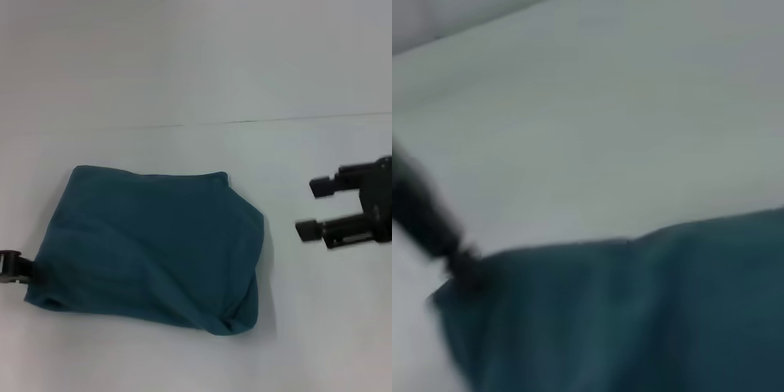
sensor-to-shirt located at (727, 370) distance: 46.9 cm
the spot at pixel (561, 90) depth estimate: 75.8 cm
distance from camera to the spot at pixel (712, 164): 63.6 cm
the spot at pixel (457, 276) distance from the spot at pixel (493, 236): 7.0 cm
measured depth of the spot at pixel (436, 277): 57.3 cm
